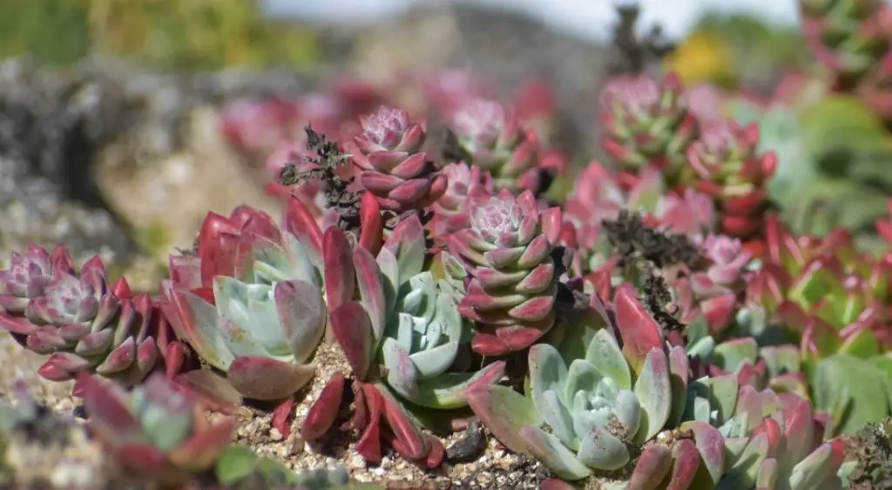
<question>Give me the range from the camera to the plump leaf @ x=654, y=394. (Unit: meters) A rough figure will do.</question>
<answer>It's 0.47 m away.</answer>
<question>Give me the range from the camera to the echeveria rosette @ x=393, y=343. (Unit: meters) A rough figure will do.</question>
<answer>It's 0.47 m away.</answer>
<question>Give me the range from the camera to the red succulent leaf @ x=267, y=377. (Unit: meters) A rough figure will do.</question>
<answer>It's 0.47 m away.</answer>
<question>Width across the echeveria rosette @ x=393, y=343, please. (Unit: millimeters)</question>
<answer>Just about 55 mm.</answer>
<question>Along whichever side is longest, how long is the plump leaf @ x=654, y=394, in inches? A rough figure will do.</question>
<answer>Estimated 1 in.</answer>
